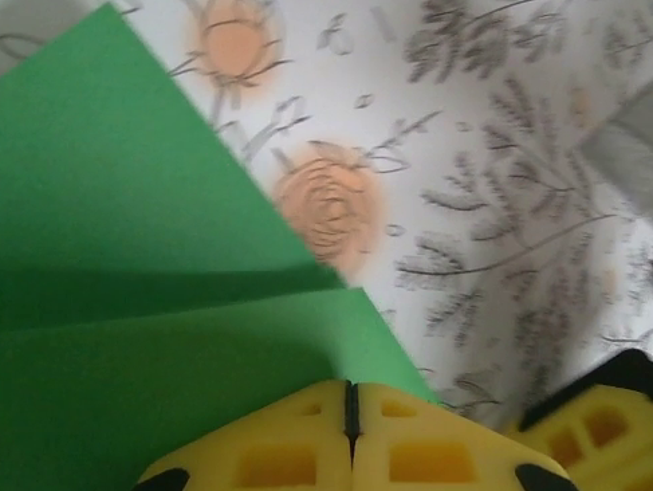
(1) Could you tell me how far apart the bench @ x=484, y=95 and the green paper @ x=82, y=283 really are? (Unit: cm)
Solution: 11 centimeters
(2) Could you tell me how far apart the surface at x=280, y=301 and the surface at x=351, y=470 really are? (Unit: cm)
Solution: 4 centimeters
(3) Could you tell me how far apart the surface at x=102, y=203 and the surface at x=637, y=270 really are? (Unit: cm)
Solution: 21 centimeters
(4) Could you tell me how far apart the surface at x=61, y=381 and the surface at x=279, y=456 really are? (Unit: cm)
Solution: 3 centimeters
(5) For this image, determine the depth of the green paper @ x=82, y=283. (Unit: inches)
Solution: Its depth is about 3 inches.
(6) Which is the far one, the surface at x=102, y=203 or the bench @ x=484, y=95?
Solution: I'd go with the bench @ x=484, y=95.
